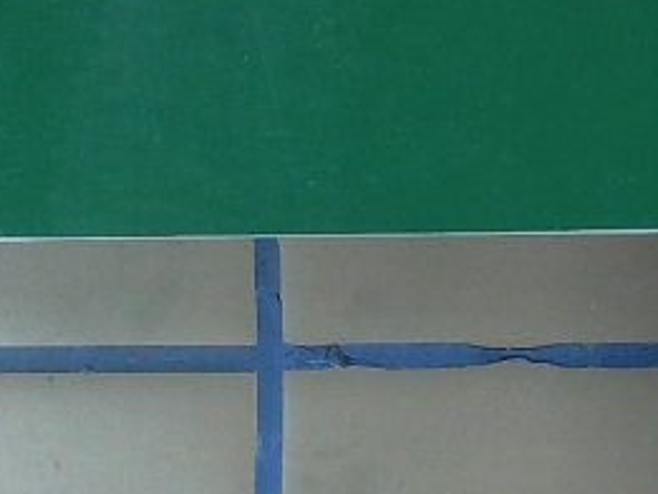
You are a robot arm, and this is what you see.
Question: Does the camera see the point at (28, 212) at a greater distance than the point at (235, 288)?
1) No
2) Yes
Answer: 1) No

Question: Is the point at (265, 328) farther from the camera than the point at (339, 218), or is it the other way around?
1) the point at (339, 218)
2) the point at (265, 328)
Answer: 2) the point at (265, 328)

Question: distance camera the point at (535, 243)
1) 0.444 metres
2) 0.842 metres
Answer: 1) 0.444 metres

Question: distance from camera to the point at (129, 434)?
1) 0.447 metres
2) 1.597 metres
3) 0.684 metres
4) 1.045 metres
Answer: 1) 0.447 metres

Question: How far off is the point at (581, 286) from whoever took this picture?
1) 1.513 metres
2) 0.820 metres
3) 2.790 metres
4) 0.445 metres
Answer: 4) 0.445 metres

